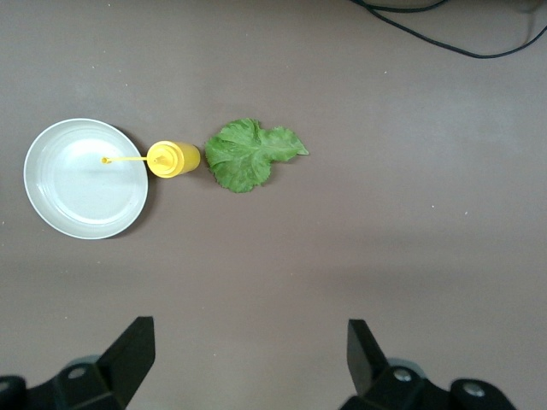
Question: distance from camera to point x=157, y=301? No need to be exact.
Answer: approx. 0.60 m

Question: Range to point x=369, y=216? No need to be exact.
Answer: approx. 0.59 m

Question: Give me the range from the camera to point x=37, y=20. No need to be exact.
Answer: approx. 0.52 m

